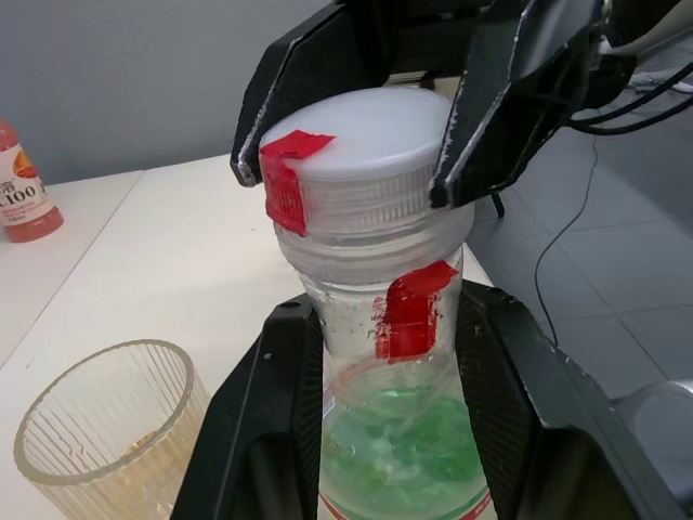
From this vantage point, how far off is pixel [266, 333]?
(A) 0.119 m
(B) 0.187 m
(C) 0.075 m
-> (C) 0.075 m
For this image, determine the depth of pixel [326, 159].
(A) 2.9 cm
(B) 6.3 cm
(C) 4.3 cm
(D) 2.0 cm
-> (B) 6.3 cm
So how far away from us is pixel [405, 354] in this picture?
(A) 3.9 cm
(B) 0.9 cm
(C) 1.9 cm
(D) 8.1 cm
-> (D) 8.1 cm
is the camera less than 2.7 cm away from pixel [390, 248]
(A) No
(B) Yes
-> (A) No
